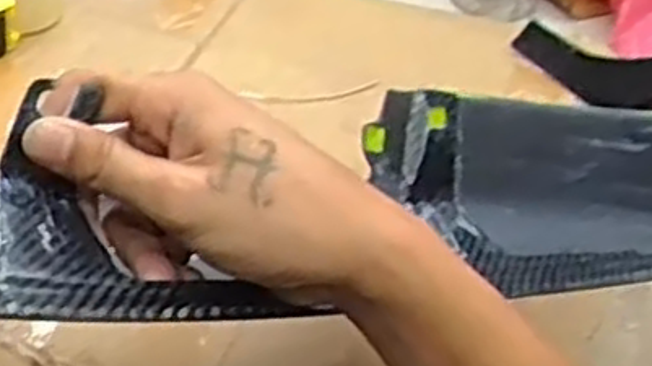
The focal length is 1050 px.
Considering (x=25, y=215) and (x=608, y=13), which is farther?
(x=608, y=13)

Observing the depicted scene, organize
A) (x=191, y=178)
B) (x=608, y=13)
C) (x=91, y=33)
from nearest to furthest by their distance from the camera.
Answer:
(x=191, y=178) → (x=91, y=33) → (x=608, y=13)

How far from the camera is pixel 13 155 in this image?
14.50 inches

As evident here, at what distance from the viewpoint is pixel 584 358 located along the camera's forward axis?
2.881 ft

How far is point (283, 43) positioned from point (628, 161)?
488 millimetres

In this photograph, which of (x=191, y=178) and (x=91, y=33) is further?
(x=91, y=33)

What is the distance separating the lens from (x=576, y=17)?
1268mm

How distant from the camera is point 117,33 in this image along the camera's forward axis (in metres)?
1.117

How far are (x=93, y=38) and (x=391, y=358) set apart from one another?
0.795m

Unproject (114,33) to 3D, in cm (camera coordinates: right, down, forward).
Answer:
(-22.9, -16.2, 111.6)

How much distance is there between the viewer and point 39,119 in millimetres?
369

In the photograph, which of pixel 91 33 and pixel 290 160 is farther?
pixel 91 33

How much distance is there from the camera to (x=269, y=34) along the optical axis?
1.101m

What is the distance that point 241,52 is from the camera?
1109mm

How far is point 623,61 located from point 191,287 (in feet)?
2.770

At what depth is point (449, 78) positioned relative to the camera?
1.149m

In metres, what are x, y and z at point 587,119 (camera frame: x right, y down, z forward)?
(0.171, -0.043, 0.714)

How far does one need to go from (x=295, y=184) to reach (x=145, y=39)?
0.789m

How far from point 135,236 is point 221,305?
0.045 meters

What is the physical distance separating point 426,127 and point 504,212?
0.258m

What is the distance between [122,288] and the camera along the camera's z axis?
367 mm

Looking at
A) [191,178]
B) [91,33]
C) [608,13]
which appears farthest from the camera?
[608,13]

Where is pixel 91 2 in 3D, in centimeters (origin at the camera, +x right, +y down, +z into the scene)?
(-26.3, -20.3, 115.3)
